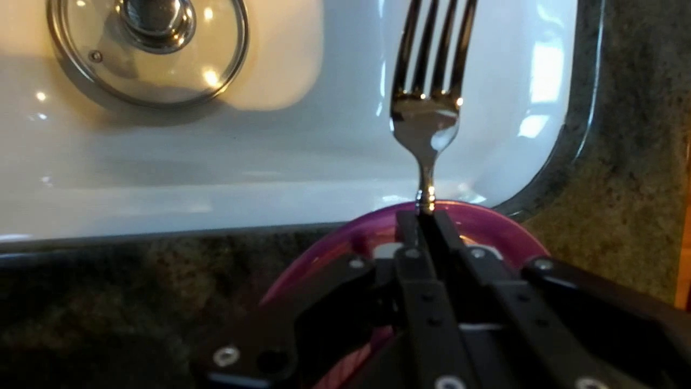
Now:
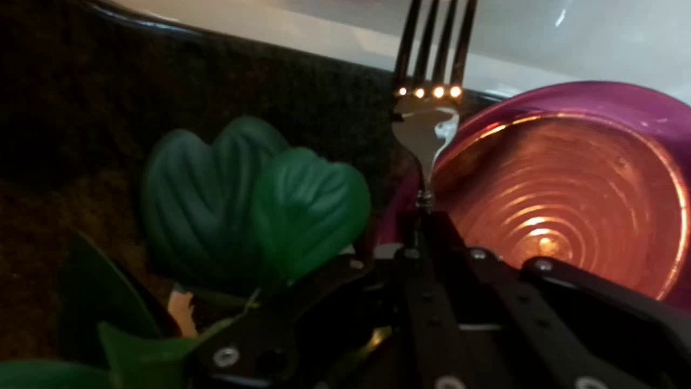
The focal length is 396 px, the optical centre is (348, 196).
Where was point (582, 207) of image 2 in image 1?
hidden
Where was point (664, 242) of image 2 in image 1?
hidden
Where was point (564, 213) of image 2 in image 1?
hidden
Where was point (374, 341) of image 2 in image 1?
moved
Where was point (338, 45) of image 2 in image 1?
[139, 217]
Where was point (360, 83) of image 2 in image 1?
[170, 255]
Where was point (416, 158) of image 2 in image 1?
moved
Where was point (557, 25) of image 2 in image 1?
[378, 114]
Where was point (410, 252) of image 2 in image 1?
on the gripper
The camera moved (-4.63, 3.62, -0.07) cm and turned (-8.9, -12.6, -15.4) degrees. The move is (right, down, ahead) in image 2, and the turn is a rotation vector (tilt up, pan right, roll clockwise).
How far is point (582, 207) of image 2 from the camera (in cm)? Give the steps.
In image 1: hidden, so can't triangulate
Depth ≈ 20.2 cm
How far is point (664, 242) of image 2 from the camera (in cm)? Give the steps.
In image 1: hidden, so can't triangulate
Depth ≈ 20.8 cm
